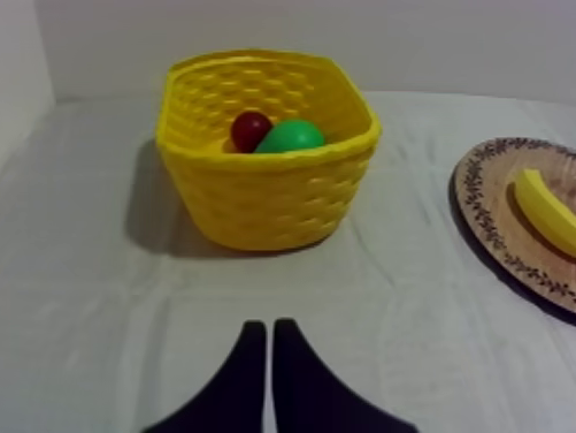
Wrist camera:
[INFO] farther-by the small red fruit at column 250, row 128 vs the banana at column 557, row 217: 9.9 centimeters
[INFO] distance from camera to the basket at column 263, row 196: 33.5 centimeters
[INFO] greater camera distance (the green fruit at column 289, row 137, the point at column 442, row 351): The green fruit at column 289, row 137
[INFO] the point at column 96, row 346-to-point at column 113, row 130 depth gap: 26.7 centimeters
